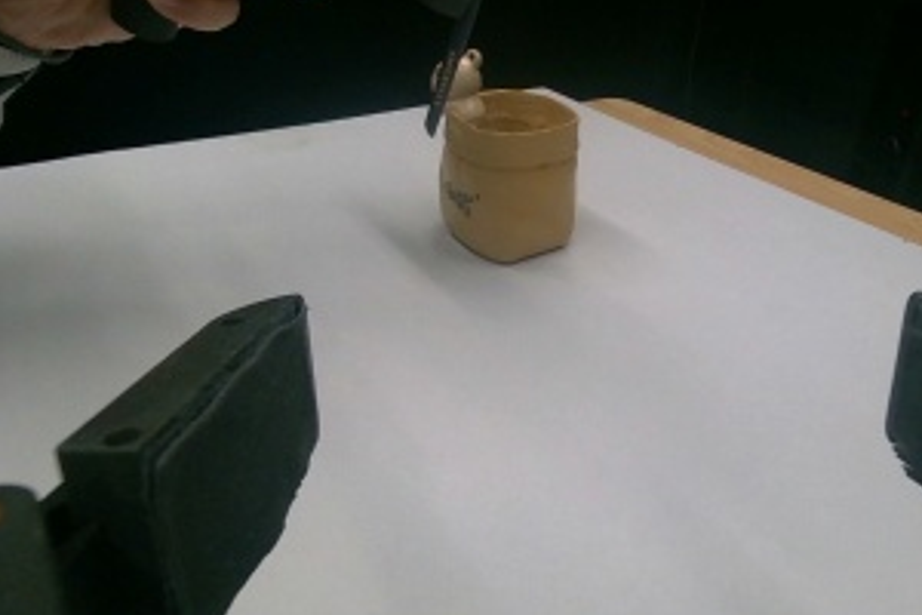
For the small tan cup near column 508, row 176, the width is 7.5 cm.
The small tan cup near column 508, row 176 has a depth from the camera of 35.0 cm.
